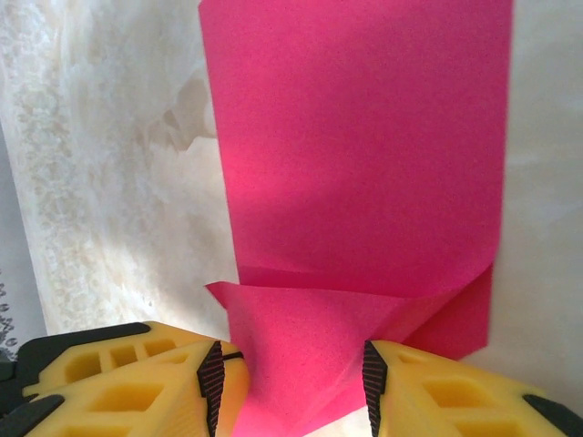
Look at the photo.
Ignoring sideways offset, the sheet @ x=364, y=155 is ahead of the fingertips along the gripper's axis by 2.6 cm.
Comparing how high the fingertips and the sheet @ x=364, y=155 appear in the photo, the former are lower.
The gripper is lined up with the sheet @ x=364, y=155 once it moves 1.9 cm to the right and 4.7 cm up.
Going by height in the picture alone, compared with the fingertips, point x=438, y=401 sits lower.
